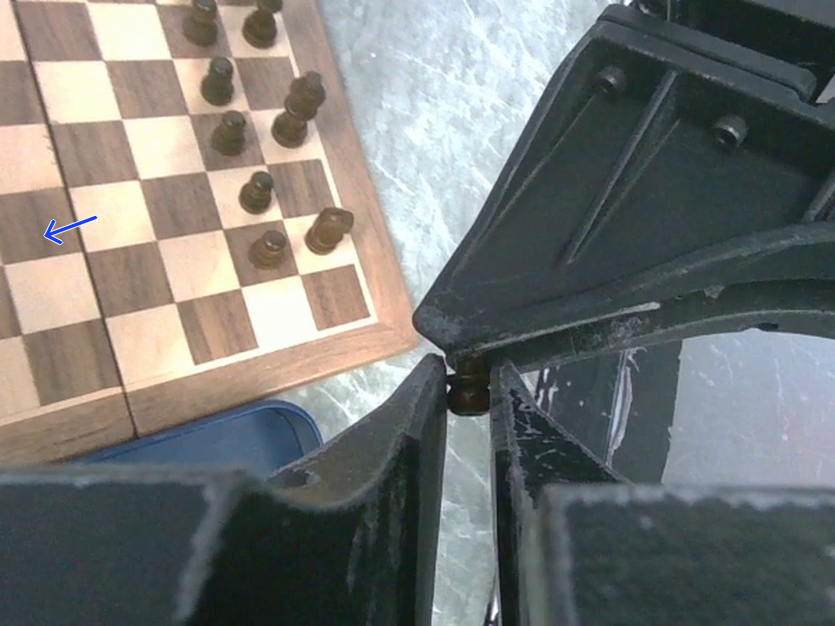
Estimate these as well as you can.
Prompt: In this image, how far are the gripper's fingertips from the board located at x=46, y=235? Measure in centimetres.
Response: 22 cm

